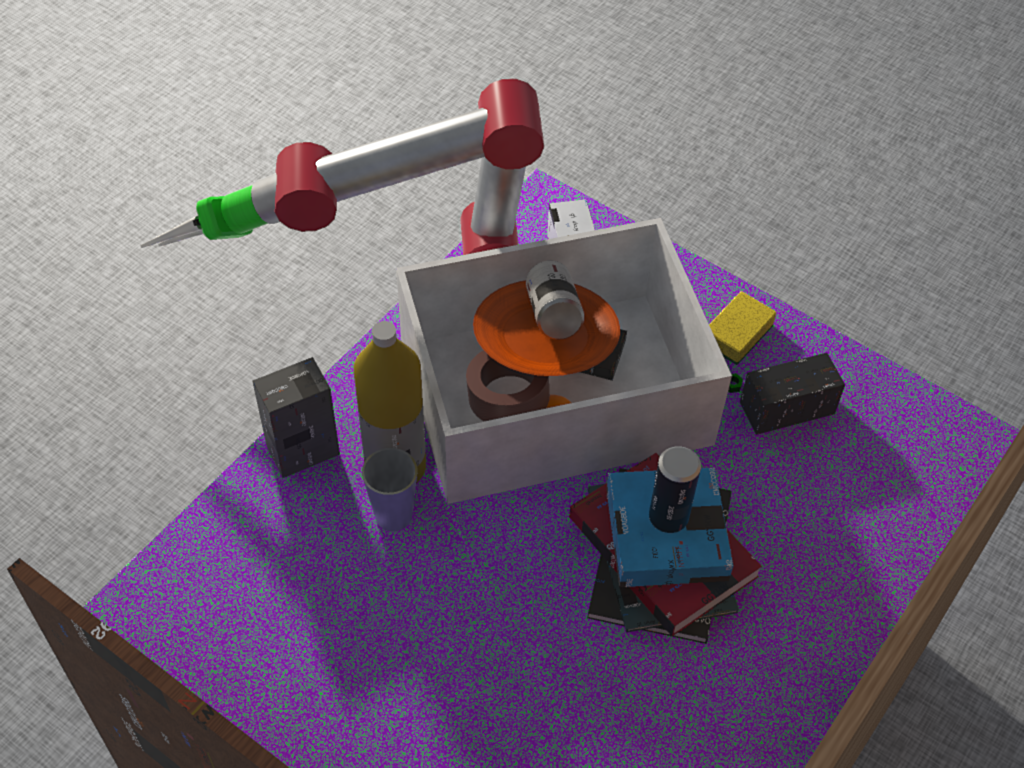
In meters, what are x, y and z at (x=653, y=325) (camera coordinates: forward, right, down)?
(2.169, 0.219, -0.090)

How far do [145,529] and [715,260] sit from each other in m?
1.38

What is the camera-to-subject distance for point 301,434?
193.6 cm

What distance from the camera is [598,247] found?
2.08 m

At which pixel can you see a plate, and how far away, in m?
[530, 347], 1.987 m

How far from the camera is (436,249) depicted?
3179 mm

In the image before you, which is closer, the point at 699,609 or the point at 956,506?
the point at 699,609

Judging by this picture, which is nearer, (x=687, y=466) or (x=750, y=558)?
(x=687, y=466)

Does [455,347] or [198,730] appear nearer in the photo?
[198,730]

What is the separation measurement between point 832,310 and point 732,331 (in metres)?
1.04

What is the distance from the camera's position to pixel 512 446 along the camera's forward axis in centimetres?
190.1

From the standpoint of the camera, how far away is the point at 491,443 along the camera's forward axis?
188.1cm

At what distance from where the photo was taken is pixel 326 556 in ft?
6.30

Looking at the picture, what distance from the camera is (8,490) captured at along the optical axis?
278.1 cm

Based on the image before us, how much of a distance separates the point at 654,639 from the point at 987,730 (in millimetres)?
986

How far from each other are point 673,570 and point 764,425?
0.33m

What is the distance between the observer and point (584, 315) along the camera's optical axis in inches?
80.14

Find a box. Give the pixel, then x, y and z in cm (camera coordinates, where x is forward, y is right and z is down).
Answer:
(297, 416), at (190.0, -29.1, 4.4)

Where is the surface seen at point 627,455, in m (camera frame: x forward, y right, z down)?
(2.001, 0.165, 0.102)
